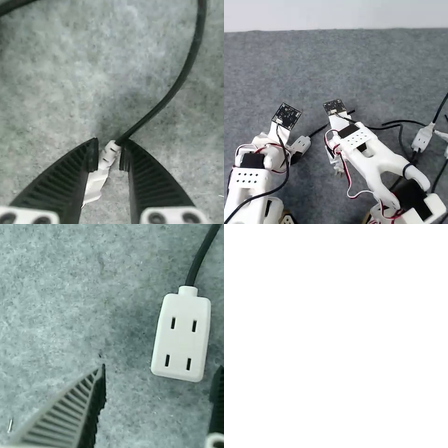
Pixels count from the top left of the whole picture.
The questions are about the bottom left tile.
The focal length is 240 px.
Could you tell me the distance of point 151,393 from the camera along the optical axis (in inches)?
6.25

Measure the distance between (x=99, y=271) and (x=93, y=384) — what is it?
0.302 ft

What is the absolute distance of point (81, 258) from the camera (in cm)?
17.5

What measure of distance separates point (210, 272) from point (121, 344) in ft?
0.244

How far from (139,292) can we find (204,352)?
0.060m

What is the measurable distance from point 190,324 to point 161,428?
0.071m

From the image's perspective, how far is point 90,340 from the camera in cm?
17.1

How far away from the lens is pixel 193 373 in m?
0.130

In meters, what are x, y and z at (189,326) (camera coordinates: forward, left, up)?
(0.134, -0.043, 0.006)

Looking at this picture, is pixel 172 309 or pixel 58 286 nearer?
pixel 172 309

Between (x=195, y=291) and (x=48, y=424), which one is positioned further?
(x=195, y=291)

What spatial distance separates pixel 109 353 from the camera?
0.549 ft

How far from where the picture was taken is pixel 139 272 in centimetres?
16.3

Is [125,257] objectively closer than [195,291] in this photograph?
No

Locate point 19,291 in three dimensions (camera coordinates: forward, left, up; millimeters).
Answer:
(187, 68, 32)

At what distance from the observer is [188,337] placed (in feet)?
0.438

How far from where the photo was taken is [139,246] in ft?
0.538
